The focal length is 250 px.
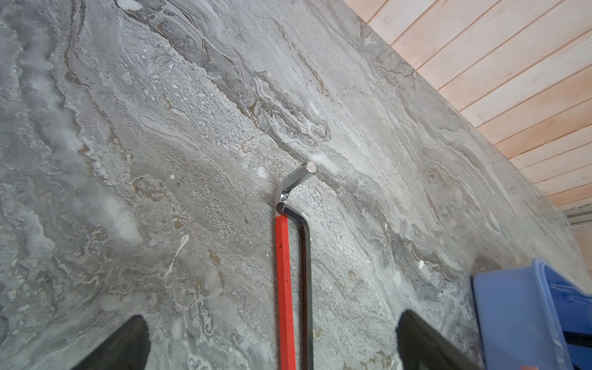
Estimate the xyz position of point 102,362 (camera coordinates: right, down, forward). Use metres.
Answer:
(-0.054, 0.046, 0.067)

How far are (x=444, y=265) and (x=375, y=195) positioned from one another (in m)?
0.13

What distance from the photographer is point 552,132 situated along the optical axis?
61.0cm

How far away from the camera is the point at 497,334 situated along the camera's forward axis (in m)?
0.31

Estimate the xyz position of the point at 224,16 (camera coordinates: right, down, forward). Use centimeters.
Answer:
(-7.9, -17.2, 27.0)

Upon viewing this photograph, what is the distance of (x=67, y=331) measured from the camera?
123 millimetres

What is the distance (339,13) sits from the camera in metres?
0.43

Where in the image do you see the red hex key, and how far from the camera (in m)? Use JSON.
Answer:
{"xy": [285, 281], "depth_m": 0.193}

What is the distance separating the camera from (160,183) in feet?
0.57

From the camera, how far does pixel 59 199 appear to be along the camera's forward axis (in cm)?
13.8

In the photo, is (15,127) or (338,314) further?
(338,314)

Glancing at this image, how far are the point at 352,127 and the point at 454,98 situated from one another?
384 millimetres

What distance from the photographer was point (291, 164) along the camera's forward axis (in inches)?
9.86

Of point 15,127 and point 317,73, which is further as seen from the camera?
point 317,73

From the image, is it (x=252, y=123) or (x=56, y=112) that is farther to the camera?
(x=252, y=123)

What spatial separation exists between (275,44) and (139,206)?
0.24 m

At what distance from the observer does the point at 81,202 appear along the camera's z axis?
0.14m

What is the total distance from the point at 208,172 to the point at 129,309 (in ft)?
0.32
